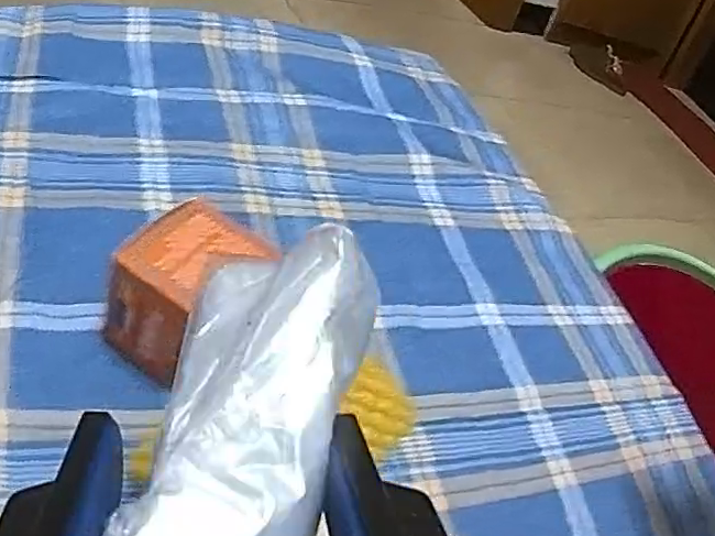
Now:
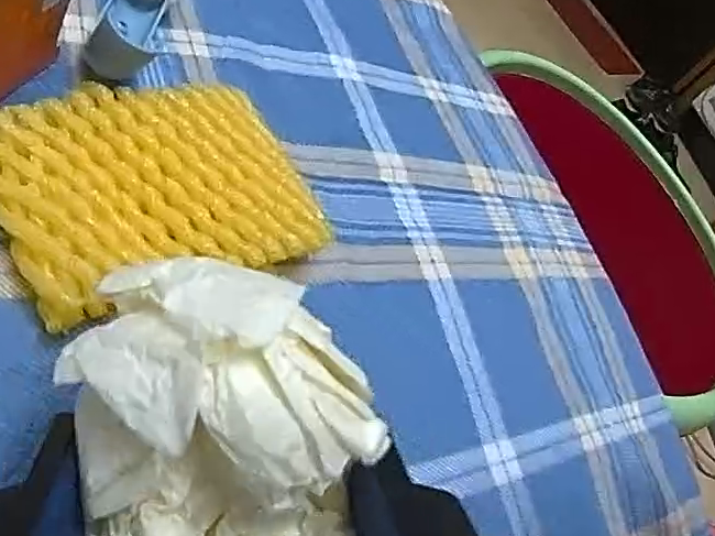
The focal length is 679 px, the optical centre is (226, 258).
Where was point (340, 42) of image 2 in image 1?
[483, 289]
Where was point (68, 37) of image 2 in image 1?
hidden
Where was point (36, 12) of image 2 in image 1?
hidden
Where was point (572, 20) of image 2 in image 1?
[693, 142]
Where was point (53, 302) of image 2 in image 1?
out of view
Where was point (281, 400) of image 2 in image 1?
out of view
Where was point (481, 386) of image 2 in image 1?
out of view
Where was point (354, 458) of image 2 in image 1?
out of view
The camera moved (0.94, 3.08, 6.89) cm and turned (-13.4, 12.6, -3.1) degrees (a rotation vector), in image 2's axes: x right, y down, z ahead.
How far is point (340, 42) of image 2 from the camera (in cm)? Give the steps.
Same point in image 1: (483, 289)
Lens distortion: too large to triangulate
Estimated depth ≈ 25.8 cm
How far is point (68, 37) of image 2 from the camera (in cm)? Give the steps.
Same point in image 1: hidden, so can't triangulate
Estimated depth ≈ 19.4 cm
